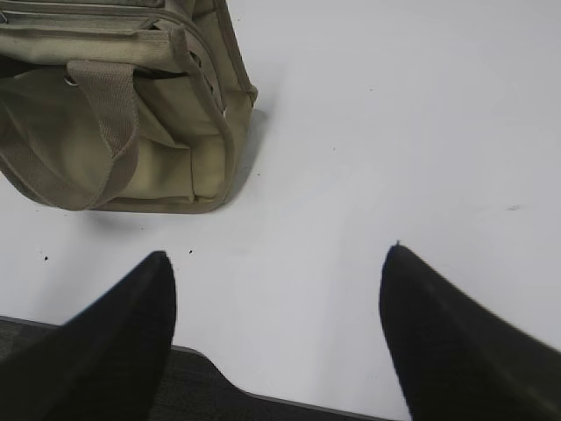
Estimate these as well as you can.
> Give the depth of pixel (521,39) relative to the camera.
About 513 mm.
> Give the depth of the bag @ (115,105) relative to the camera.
About 307 mm.
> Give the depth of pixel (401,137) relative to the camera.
About 446 mm.
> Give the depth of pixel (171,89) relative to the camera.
About 312 mm.
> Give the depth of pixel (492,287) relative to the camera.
About 339 mm.
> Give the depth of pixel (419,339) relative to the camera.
About 93 mm.
